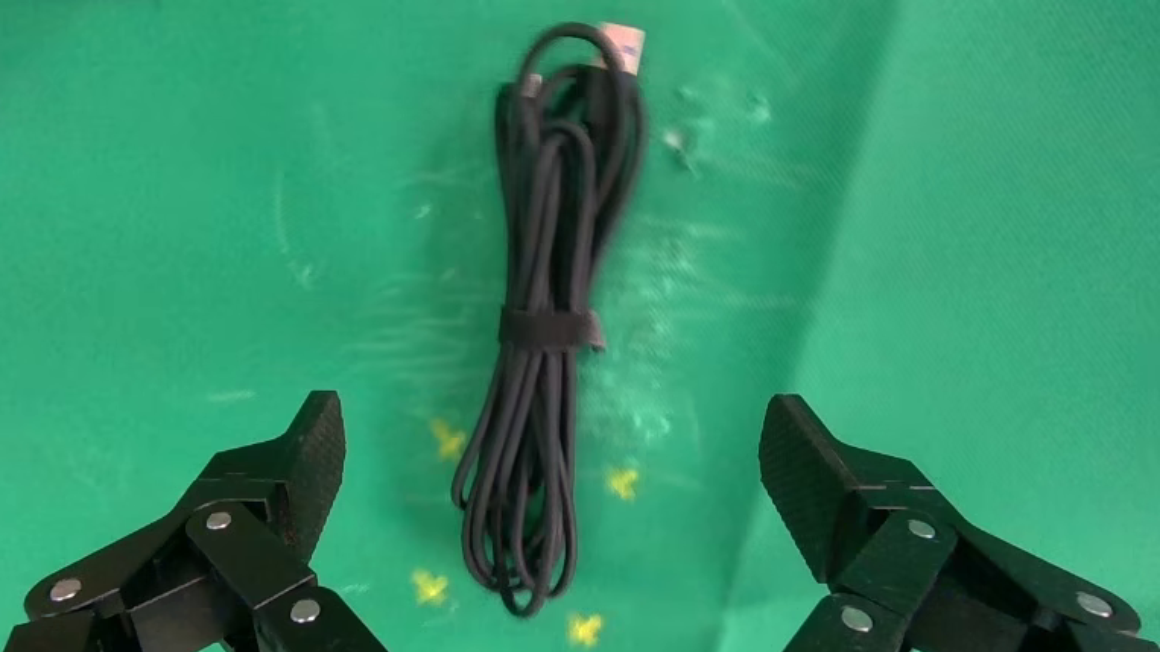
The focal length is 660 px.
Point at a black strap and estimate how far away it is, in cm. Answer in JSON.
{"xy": [535, 330], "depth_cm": 21.5}
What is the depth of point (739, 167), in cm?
22.1
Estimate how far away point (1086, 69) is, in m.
0.202
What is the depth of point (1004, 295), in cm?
21.8
